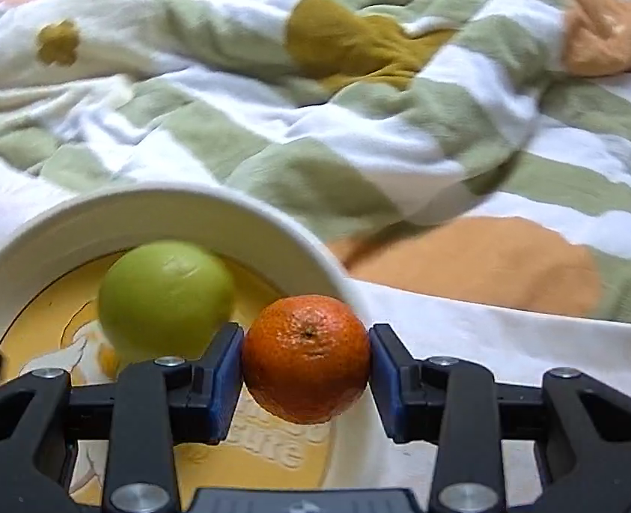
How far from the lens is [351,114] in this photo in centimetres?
48.0

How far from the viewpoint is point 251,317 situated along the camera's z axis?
0.774ft

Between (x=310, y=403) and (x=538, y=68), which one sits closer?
(x=310, y=403)

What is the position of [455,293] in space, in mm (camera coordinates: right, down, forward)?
(99, 27, 389)

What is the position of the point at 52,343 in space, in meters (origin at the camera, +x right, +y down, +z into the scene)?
(-0.119, 0.042, 0.233)

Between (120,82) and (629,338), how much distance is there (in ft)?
1.885

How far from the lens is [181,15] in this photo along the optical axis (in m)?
0.594

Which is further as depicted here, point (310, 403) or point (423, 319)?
point (423, 319)

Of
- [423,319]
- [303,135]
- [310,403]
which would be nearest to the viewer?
[310,403]

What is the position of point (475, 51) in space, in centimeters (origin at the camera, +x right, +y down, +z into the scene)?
(16.1, -20.1, 51.4)

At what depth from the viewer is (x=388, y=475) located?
0.675ft

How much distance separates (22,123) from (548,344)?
0.601m

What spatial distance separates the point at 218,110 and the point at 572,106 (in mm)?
388

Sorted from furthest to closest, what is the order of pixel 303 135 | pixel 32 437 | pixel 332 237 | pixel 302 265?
pixel 303 135
pixel 332 237
pixel 302 265
pixel 32 437

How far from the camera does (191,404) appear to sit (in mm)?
95

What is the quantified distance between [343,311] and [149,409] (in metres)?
0.064

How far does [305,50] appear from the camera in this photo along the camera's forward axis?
56.2 centimetres

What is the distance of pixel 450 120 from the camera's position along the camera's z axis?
1.495 ft

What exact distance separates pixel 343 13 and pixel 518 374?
0.455 metres

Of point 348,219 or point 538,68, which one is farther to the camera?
point 538,68

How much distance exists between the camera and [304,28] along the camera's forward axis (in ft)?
1.826

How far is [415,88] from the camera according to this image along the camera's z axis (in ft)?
1.524

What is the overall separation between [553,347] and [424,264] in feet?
0.603
